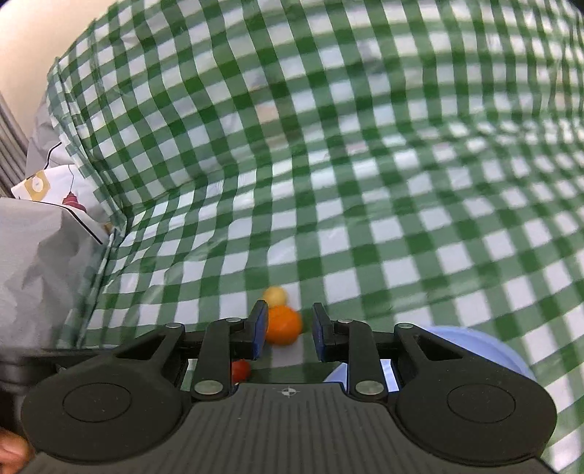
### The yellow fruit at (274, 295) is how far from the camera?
270 mm.

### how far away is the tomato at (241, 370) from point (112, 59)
534 mm.

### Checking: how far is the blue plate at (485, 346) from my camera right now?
167 mm.

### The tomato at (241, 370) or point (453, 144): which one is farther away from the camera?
Point (453, 144).

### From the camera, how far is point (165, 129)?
408 mm.

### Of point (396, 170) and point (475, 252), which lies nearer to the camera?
Point (475, 252).

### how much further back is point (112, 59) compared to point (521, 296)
130 mm.

